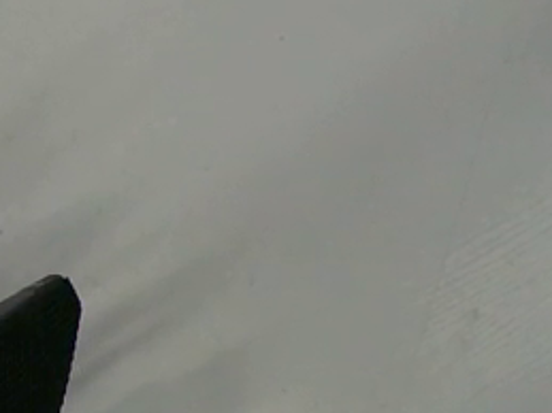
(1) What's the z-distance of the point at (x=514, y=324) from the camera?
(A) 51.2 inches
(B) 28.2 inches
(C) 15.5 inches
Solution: (C) 15.5 inches
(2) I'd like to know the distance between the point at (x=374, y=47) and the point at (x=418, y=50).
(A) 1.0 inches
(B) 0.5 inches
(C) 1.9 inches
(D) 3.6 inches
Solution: (A) 1.0 inches
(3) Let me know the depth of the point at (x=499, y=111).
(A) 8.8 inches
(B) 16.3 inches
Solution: (B) 16.3 inches
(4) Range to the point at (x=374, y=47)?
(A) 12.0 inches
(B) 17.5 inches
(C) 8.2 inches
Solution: (B) 17.5 inches
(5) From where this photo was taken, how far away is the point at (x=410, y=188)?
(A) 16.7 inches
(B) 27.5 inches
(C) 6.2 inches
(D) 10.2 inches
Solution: (A) 16.7 inches
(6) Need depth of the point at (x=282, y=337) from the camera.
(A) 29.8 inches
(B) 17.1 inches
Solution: (B) 17.1 inches
